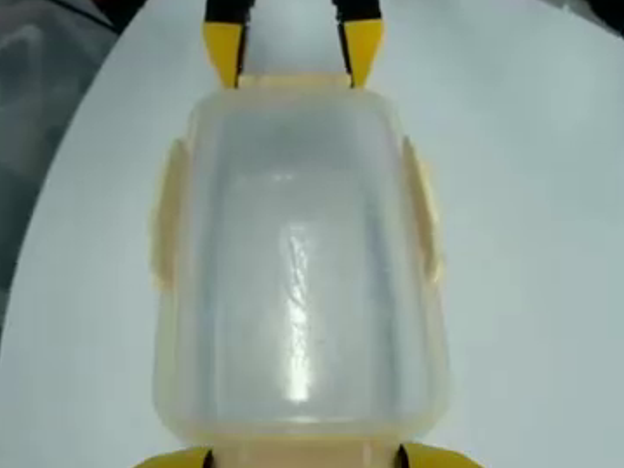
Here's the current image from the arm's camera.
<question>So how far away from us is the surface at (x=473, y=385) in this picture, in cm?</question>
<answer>Around 19.0 cm.</answer>
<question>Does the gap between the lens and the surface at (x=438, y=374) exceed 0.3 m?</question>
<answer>No.</answer>
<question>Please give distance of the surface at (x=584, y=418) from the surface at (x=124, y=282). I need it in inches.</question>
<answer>Around 12.7 in.</answer>
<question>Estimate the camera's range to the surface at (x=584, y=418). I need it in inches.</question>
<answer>Around 7.0 in.</answer>
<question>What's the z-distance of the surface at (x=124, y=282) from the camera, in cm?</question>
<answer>Around 21.0 cm.</answer>
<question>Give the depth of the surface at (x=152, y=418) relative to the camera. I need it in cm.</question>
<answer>Around 17.2 cm.</answer>
